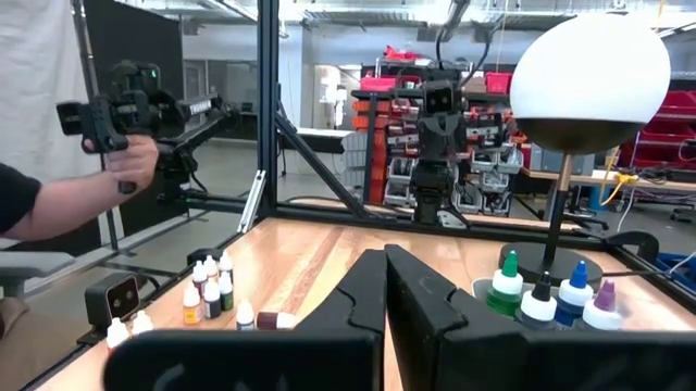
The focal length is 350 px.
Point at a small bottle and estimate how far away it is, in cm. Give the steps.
Position in the image: (504, 298)
Edge pixels: (494, 278), (521, 287)
Span in the image = √((521 − 494)² + (287 − 278)²) = 28 px
Physical span ≈ 2.7 cm
Depth = focal length × physical span / span in the image = 350 × 2.7 / 28 = 33.8 cm
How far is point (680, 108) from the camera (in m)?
3.31
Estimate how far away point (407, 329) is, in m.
0.08
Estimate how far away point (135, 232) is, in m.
2.67
